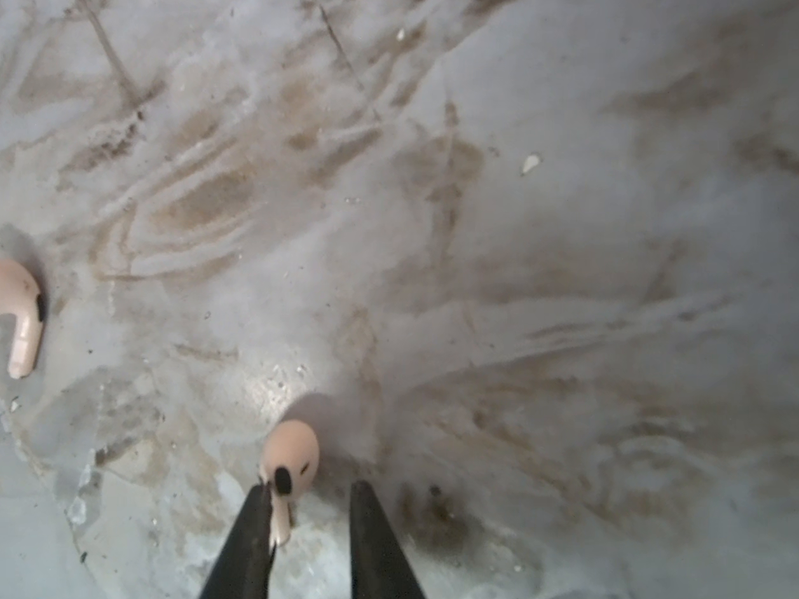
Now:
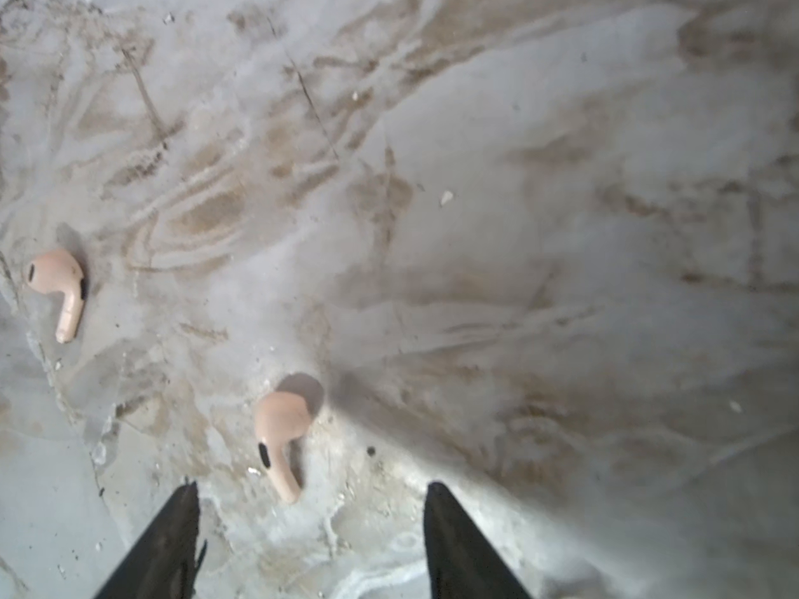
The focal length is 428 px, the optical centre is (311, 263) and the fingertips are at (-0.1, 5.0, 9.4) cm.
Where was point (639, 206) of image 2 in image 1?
[793, 162]
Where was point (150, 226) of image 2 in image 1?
[126, 221]
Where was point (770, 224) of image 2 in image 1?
out of view
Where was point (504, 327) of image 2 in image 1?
[610, 327]
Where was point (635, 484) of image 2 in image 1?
[783, 510]
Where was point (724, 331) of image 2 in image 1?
out of view
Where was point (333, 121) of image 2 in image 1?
[371, 71]
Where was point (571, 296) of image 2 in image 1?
[699, 282]
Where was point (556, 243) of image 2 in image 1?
[680, 216]
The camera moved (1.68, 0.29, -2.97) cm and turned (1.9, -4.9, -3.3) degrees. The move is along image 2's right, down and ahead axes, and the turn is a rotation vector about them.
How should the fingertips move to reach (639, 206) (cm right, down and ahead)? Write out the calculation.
In image 1: (793, 162)
Lens distortion: small
With the camera's turn undone = (793, 162) rotated by (-1.9, 4.9, 3.3) degrees = (887, 198)
Shift in x = 887 − 639 = 248 px
Pixels from centre = 887 − 311 = 576 px
Depth = (focal length × move right − pixels from centre × move ahead) / shift = (428 × 1.68 − 576 × (-2.97)) / 248 = (719.04 − (-1710.72)) / 248 = 2429.76 / 248 = 9.8 cm
Right of the camera = (x − centre x) × depth / focal length = (639 − 311) × 9.8 / 428 = 7.5 cm
Down from the camera = (y − centre y) × depth / focal length = (206 − 263) × 9.8 / 428 = -1.3 cm
From the fingertips = (right, down, depth) − fingertips = (7.5, -1.3, 9.8) − (-0.1, 5.0, 9.4) = (7.6, -6.3, 0.4) cm
Between the fingers? no
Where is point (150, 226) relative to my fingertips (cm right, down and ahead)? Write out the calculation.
In image 1: (126, 221)
Lens distortion: small
With the camera's turn undone = (126, 221) rotated by (-1.9, 4.9, 3.3) degrees = (171, 227)
Shift in x = 171 − 150 = 21 px
Pixels from centre = 171 − 311 = -140 px
Depth = (focal length × move right − pixels from centre × move ahead) / shift = (428 × 1.68 − (-140) × (-2.97)) / 21 = (719.04 − 415.8) / 21 = 303.24 / 21 = 14.4 cm
Right of the camera = (x − centre x) × depth / focal length = (150 − 311) × 14.4 / 428 = -5.4 cm
Down from the camera = (y − centre y) × depth / focal length = (226 − 263) × 14.4 / 428 = -1.2 cm
From the fingertips = (right, down, depth) − fingertips = (-5.4, -1.2, 14.4) − (-0.1, 5.0, 9.4) = (-5.3, -6.2, 5.0) cm
Between the fingers? no
